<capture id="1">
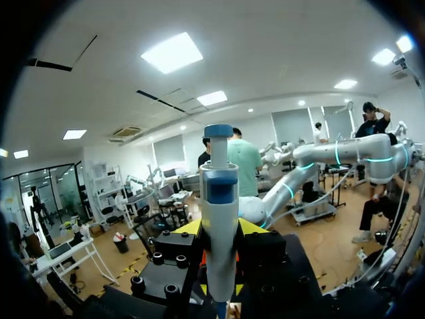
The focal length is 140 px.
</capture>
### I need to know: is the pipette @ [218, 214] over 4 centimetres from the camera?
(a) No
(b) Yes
(b)

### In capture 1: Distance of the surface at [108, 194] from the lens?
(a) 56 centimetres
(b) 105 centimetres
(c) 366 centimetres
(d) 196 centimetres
(c)

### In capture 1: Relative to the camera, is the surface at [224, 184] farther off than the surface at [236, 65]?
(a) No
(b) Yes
(a)

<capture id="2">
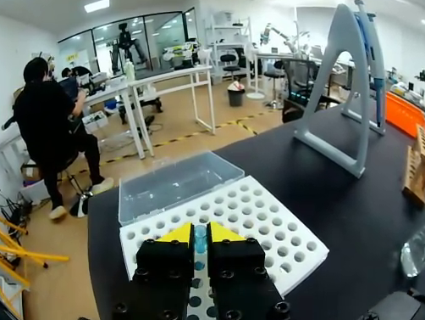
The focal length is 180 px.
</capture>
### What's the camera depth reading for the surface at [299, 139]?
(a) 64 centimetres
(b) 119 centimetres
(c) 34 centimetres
(c)

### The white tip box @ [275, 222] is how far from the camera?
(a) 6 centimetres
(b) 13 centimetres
(b)

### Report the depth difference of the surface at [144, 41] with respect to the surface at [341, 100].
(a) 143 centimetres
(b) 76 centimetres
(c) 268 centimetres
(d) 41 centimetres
(a)

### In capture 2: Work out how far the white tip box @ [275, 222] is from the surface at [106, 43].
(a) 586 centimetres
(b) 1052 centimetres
(a)

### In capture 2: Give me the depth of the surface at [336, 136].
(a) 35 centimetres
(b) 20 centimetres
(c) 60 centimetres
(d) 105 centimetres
(a)

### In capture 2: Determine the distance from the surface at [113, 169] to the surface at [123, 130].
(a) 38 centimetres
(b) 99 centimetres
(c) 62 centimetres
(b)

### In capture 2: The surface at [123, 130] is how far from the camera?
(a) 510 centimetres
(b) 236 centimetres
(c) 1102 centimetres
(b)

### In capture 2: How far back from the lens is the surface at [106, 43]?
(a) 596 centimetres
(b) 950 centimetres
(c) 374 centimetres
(c)

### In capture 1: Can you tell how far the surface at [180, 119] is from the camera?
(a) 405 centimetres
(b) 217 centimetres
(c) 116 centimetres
(a)

